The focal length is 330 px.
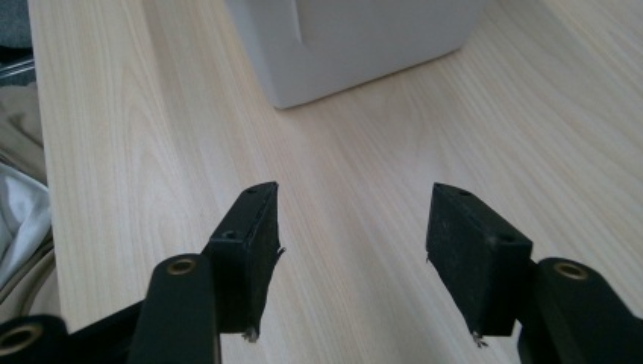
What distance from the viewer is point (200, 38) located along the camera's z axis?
0.27m

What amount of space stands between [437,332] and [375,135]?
12.6 cm

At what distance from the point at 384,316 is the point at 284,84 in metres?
0.15

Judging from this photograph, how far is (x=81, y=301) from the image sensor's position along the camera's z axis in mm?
198

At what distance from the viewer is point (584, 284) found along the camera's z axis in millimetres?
62

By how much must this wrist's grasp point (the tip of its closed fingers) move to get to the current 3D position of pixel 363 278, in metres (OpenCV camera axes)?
(0.016, 0.050, 0.081)

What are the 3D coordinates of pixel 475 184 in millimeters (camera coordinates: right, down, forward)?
(99, 2, 210)

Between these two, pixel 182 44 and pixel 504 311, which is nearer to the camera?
pixel 504 311

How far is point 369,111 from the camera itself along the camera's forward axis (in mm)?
233

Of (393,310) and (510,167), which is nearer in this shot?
(393,310)

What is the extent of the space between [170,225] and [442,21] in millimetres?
215

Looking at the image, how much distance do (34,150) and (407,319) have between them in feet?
1.28

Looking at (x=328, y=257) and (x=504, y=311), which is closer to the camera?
(x=504, y=311)

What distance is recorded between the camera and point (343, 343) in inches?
7.14

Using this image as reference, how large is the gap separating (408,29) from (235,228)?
17.6cm

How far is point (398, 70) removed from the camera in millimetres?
236

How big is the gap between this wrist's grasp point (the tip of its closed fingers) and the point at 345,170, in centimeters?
10.7

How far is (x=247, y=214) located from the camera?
82mm

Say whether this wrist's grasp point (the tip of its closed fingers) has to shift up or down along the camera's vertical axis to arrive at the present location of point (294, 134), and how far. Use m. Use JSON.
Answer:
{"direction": "up", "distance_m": 0.040}

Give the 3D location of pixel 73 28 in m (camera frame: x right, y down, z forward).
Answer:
(-0.212, -0.131, 0.280)

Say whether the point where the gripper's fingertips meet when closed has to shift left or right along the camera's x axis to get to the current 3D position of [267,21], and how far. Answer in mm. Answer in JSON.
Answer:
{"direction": "left", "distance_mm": 34}

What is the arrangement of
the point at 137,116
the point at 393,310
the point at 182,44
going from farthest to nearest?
the point at 182,44, the point at 137,116, the point at 393,310

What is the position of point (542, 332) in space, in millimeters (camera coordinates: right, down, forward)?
(42, 29, 63)

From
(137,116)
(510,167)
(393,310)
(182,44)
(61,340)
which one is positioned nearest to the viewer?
(61,340)

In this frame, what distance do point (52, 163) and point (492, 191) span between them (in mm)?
302

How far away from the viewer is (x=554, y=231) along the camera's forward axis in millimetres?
196

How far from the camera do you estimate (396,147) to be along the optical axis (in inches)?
8.75
